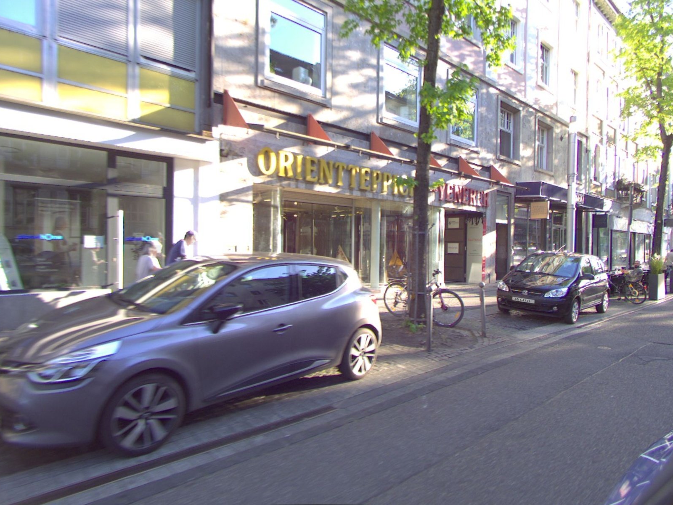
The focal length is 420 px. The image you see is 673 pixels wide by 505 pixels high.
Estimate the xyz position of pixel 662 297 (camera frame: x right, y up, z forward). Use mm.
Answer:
(10692, -1430, 14220)

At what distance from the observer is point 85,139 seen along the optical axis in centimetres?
693

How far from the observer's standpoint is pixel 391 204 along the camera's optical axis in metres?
14.1

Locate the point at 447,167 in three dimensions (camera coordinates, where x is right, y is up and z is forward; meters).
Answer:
(3.84, 2.85, 14.67)

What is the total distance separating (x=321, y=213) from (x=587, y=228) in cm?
1594

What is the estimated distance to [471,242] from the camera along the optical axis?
16828 mm

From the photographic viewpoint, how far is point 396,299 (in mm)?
8913

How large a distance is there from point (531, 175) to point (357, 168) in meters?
11.3

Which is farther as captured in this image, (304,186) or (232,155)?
(304,186)

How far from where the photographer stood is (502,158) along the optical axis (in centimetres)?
1732

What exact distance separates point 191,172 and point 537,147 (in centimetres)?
1668

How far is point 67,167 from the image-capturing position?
31.8ft

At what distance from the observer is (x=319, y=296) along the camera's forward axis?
4491 mm

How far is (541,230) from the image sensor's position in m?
21.1

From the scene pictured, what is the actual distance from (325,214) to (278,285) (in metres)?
14.3

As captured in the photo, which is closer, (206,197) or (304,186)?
(206,197)

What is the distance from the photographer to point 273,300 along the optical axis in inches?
182

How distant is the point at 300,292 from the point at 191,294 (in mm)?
1230

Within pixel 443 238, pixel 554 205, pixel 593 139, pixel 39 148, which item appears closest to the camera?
pixel 39 148

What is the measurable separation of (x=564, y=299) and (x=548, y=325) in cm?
80

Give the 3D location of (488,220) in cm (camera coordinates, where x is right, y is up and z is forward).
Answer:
(592, 120, 1660)

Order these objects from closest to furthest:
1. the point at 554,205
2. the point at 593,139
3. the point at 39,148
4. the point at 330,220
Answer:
the point at 39,148, the point at 330,220, the point at 554,205, the point at 593,139
